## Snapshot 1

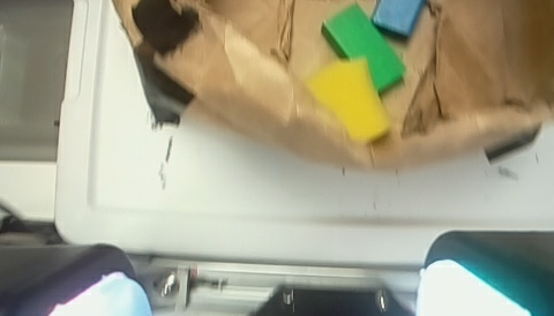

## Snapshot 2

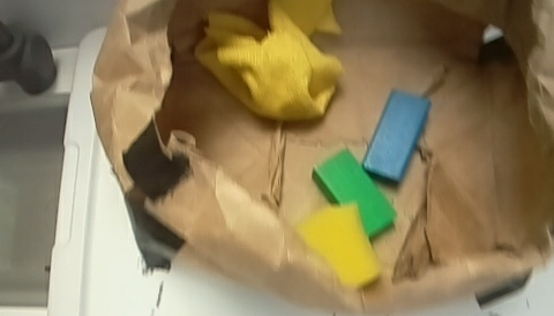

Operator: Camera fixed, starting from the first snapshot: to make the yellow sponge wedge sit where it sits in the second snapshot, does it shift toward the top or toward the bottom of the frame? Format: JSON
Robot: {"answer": "toward the bottom"}
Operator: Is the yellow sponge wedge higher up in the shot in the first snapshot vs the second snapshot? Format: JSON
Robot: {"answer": "yes"}
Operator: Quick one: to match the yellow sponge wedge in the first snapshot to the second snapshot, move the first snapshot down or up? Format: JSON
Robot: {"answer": "down"}
